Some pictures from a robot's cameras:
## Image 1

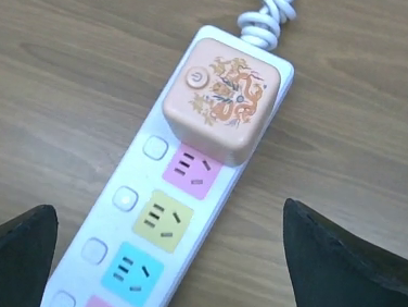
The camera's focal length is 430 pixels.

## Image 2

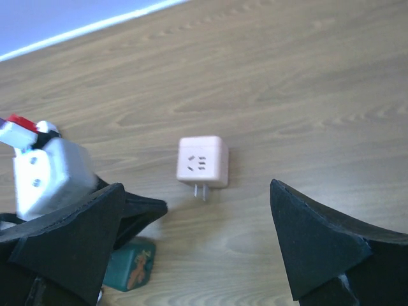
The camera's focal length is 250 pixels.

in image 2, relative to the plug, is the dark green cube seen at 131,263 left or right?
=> Left.
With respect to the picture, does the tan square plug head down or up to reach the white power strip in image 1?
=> Down.
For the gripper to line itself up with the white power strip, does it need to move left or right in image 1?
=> Left.
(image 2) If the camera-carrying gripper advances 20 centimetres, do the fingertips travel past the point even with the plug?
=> Yes.
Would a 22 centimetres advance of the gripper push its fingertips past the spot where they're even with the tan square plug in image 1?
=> Yes.
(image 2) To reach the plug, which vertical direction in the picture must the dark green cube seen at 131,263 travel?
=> Up.
